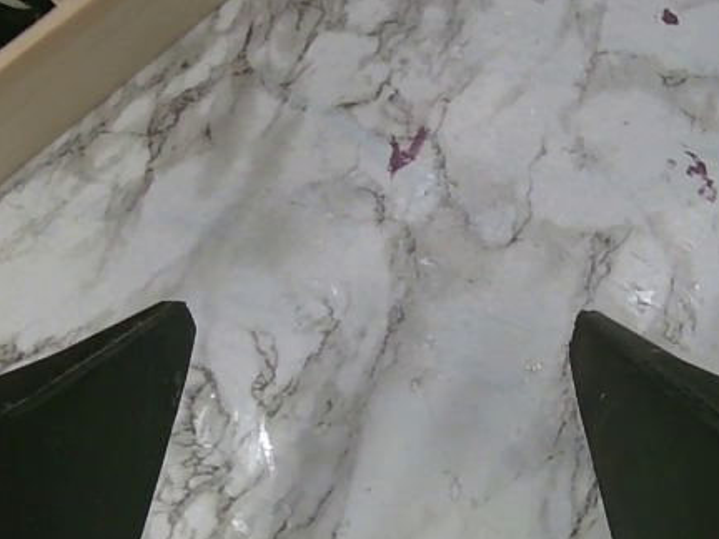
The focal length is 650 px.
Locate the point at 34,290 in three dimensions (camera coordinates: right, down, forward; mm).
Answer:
(-135, 8, 280)

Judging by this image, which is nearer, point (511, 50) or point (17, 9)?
point (17, 9)

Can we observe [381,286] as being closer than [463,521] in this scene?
No

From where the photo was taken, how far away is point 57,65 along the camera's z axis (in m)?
0.262

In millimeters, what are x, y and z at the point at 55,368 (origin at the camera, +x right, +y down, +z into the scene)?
(-48, 16, 107)

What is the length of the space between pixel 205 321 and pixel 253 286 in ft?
0.079

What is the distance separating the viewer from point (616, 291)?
27.3 cm

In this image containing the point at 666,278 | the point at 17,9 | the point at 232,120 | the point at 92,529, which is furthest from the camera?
the point at 232,120

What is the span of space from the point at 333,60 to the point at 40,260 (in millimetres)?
155

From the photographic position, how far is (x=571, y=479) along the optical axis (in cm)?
25.7

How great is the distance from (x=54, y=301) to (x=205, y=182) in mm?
79

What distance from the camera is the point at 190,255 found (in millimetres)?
282

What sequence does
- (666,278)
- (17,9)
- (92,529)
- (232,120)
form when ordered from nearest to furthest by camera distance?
(92,529) < (17,9) < (666,278) < (232,120)

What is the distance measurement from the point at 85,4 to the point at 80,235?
0.310 feet

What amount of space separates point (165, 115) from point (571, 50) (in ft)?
0.625

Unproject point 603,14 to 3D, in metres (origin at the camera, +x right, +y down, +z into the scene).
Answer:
(0.118, -0.124, 0.303)

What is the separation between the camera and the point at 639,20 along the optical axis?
30.1 centimetres

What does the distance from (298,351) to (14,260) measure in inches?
5.01

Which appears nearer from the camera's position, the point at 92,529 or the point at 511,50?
the point at 92,529

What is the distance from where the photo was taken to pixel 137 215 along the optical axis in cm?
28.6

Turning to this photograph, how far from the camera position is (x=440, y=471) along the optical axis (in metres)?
0.259

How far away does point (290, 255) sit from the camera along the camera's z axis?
28.1 centimetres

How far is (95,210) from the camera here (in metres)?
0.288
